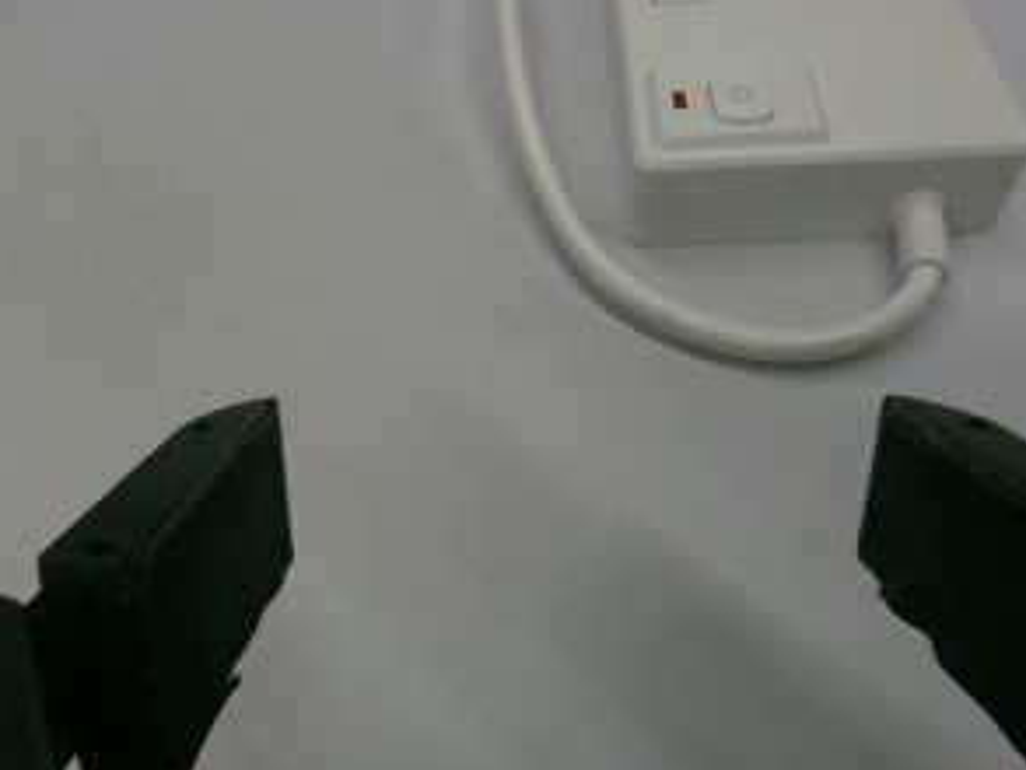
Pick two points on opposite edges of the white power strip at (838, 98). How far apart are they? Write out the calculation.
True span ≈ 8.6 cm
Opposite edges: (630, 107), (1011, 92)
Apparent span = √((1011 − 630)² + (107 − 92)²) = 381 px
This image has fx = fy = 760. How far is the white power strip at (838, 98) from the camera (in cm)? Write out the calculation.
Depth = focal length × true span ÷ apparent span = 760 × 8.6 ÷ 381 = 17.2 cm
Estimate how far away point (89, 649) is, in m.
0.064
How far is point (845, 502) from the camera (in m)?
0.147
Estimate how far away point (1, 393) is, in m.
0.180
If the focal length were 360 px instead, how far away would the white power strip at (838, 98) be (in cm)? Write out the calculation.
Depth = focal length × true span ÷ apparent span = 360 × 8.6 ÷ 381 = 8.1 cm
